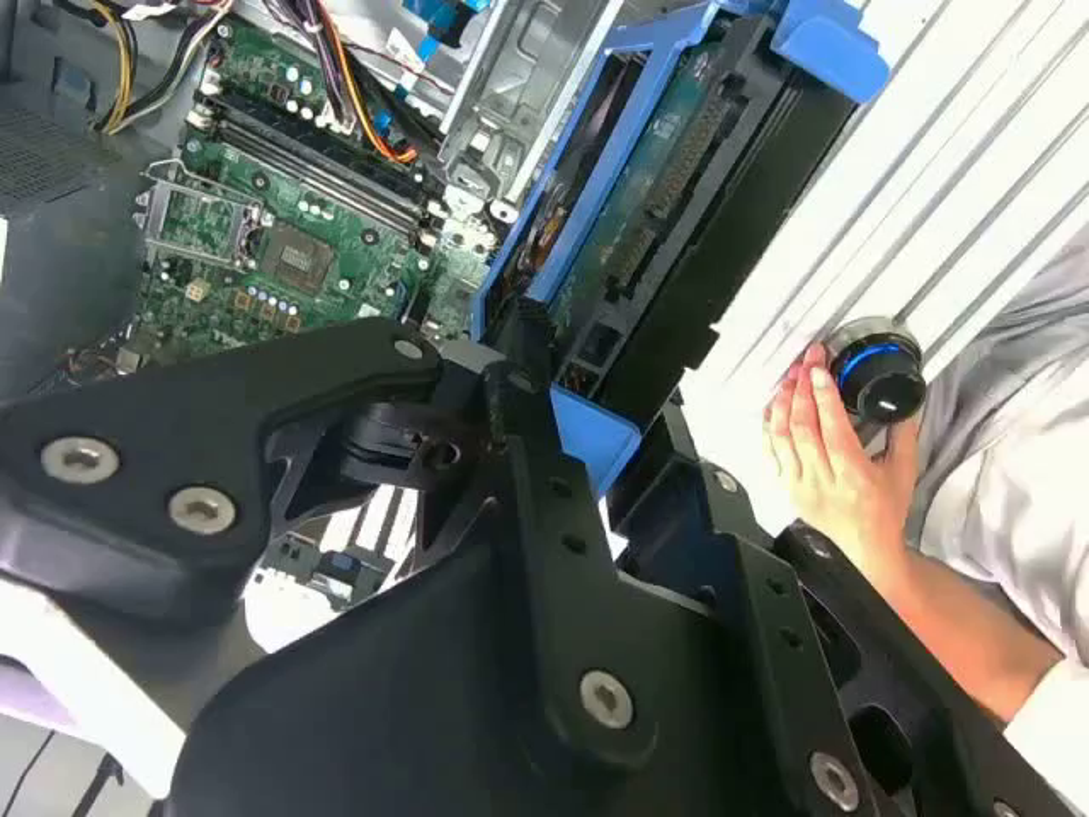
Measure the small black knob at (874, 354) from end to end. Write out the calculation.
Physical size ≈ 7.5 cm
Endpoints: (869, 318), (884, 422)
Apparent size = √((884 − 869)² + (422 − 318)²) = 105 px
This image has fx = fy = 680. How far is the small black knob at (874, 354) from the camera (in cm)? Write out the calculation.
Depth = focal length × physical size / apparent size = 680 × 7.5 / 105 = 48.6 cm
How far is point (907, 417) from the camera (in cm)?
46.5
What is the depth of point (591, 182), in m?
0.147
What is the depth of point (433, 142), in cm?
35.3
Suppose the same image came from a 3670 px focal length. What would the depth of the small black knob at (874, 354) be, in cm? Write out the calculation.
Depth = focal length × physical size / apparent size = 3670 × 7.5 / 105 = 262.1 cm
